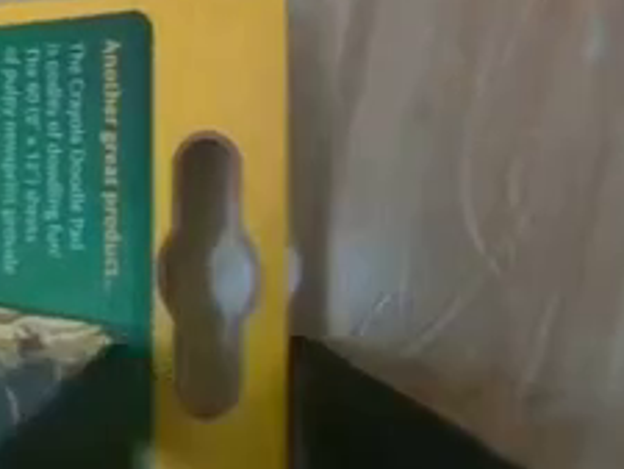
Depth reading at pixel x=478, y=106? 103 mm
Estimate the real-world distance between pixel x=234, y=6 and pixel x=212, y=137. 15 mm
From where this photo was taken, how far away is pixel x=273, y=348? 99 mm
